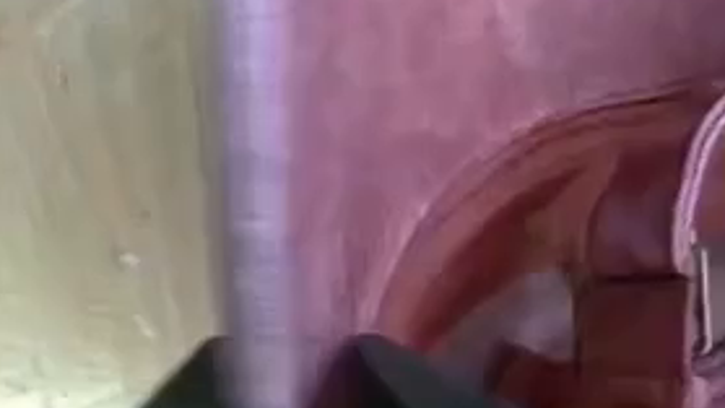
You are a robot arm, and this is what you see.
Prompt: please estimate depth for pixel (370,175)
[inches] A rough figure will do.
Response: 5

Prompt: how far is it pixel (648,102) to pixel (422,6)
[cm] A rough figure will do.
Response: 4

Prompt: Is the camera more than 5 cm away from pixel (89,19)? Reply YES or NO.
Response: YES

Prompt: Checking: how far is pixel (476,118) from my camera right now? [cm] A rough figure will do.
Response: 14

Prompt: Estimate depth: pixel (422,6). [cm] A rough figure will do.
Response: 13

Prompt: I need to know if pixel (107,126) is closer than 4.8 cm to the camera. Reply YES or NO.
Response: NO

